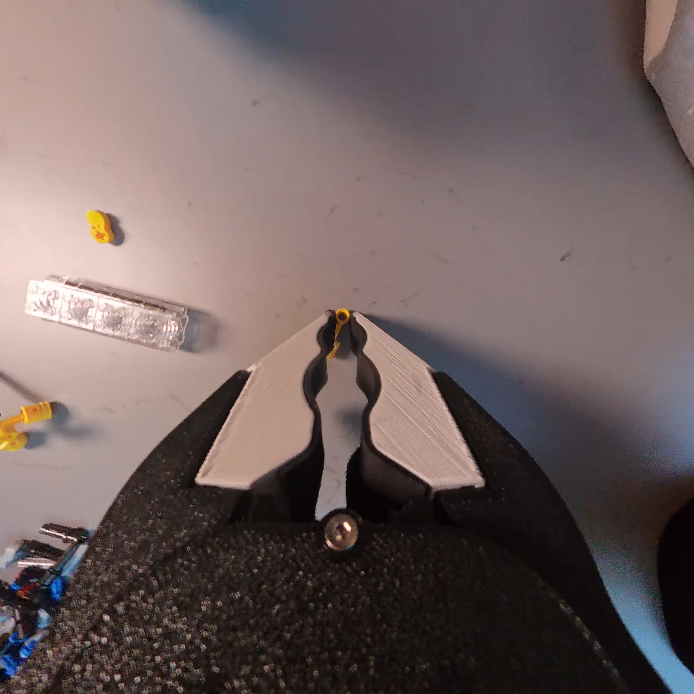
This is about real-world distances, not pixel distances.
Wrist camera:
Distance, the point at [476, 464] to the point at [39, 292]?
approx. 19 centimetres
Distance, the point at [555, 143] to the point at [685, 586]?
approx. 24 centimetres
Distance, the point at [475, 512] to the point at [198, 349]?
approx. 15 centimetres
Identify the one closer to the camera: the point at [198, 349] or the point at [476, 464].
the point at [476, 464]
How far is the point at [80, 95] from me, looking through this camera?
approx. 14 centimetres
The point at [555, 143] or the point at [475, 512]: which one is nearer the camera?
the point at [475, 512]
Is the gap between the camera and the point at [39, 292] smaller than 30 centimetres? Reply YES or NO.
YES
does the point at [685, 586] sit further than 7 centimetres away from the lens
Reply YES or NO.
YES
